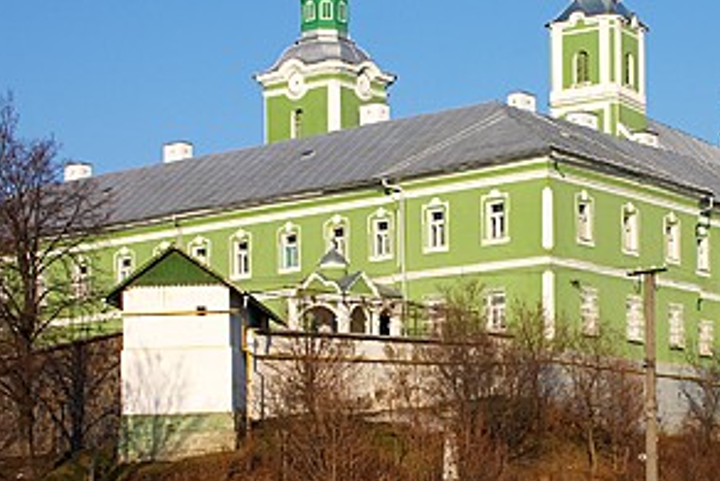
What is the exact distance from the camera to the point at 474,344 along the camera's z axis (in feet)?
146

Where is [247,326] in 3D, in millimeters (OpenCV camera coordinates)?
(-2599, 2007, 43951)

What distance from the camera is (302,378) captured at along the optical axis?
40844 mm

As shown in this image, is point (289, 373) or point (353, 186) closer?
point (289, 373)

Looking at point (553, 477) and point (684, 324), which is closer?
point (553, 477)

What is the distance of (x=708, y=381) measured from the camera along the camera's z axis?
5672 cm

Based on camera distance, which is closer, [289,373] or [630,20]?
[289,373]

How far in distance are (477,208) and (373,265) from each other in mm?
4289

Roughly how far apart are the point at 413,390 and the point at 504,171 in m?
12.0

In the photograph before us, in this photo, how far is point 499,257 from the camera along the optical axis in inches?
2141

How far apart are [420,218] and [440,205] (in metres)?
0.80

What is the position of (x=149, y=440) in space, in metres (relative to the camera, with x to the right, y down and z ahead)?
(-4.66, 4.43, 42.04)

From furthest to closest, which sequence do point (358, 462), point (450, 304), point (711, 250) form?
point (711, 250)
point (450, 304)
point (358, 462)

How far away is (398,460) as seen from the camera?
38.8 m

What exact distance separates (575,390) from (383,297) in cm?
865

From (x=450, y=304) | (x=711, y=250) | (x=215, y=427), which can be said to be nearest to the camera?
(x=215, y=427)

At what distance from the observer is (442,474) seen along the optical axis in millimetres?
39028

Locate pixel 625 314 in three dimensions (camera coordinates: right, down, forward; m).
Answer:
(7.98, 2.23, 56.23)

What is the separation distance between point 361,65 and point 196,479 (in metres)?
36.8

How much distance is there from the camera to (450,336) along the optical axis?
4528 cm

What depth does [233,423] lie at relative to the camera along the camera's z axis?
138 ft

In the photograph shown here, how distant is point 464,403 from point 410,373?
2.44 meters

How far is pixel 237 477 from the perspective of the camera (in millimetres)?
40229
